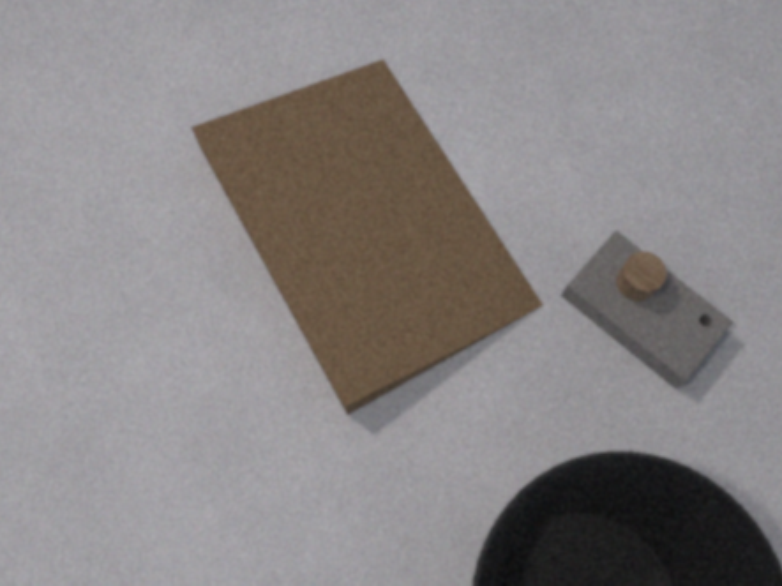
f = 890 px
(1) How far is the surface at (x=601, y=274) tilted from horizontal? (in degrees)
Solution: 0°
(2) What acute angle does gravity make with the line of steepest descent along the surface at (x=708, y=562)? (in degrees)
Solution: 12°
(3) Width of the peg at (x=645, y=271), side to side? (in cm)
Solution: 2 cm
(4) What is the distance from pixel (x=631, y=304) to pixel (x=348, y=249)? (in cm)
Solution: 13 cm
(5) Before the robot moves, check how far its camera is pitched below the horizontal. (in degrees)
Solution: 72°
